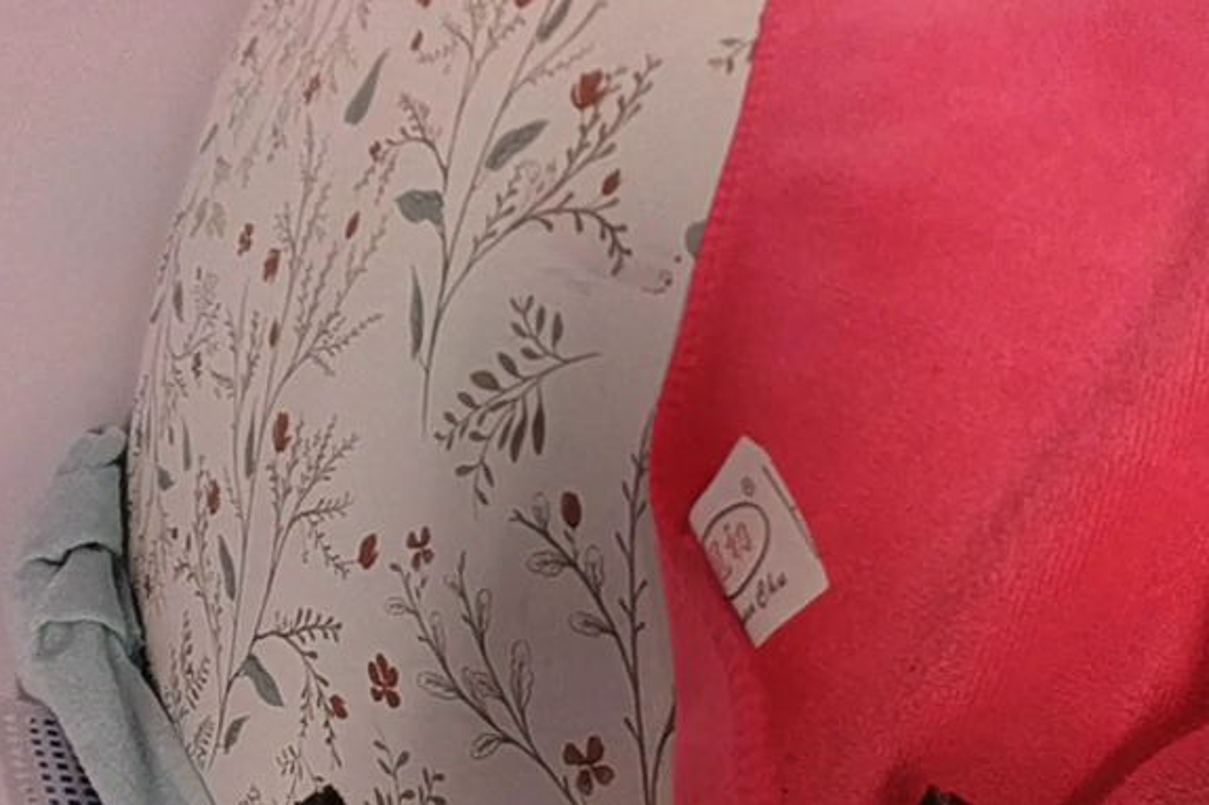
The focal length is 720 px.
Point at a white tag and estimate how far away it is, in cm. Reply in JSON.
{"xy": [747, 520], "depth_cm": 12.9}
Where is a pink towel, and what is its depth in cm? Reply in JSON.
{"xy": [999, 310], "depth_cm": 10.3}
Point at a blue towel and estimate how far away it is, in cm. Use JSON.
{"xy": [74, 614], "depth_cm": 30.3}
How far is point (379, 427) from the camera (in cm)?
20.3
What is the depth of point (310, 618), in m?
0.227
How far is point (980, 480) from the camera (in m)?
0.105
